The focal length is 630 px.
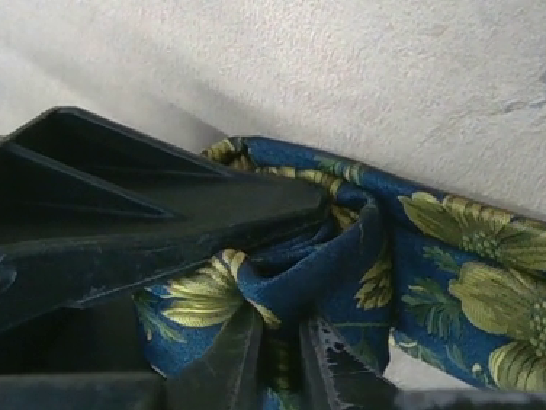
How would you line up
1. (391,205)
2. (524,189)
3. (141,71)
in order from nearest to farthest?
(524,189), (391,205), (141,71)

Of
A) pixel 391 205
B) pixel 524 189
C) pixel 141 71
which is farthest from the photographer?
pixel 141 71

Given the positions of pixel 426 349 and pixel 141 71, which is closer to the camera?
pixel 426 349

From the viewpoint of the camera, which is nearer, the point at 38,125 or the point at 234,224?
the point at 234,224

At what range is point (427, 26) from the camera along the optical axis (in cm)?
13.1

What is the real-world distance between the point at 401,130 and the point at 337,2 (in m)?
0.034

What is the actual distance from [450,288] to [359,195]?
0.031 m

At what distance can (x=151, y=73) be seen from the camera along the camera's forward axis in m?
0.207

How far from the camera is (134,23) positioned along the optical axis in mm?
200

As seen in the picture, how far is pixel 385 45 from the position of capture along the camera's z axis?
0.460 feet

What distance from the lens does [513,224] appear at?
136 millimetres

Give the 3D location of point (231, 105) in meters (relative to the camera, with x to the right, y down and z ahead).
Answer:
(-0.012, -0.030, 0.187)

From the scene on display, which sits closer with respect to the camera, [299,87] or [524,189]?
[524,189]

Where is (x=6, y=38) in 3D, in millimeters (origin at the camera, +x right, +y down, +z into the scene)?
(-113, -70, 265)

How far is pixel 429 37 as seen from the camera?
0.432 ft

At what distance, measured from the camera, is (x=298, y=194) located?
0.160 m

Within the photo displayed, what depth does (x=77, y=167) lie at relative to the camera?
0.581 feet

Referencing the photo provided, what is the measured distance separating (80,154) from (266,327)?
0.257 ft

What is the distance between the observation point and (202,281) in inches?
5.91

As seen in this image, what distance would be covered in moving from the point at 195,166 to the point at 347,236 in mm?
47

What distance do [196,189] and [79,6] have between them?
0.096 metres

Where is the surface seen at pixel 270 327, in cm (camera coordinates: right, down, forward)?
(0.0, 2.5, 13.4)
